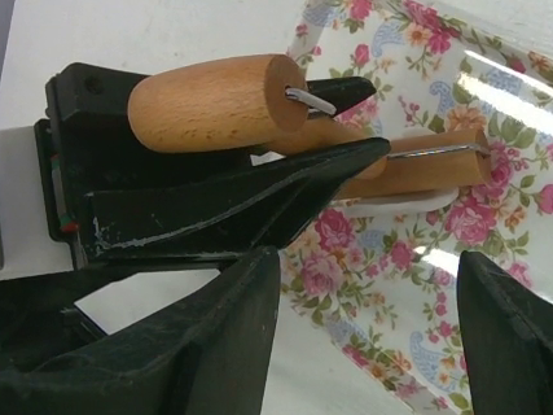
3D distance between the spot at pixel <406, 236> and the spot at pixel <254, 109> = 7.2 in
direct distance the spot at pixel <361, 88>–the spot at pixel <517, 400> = 7.3 in
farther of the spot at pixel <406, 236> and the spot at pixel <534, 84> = the spot at pixel <406, 236>
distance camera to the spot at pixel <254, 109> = 7.5 in
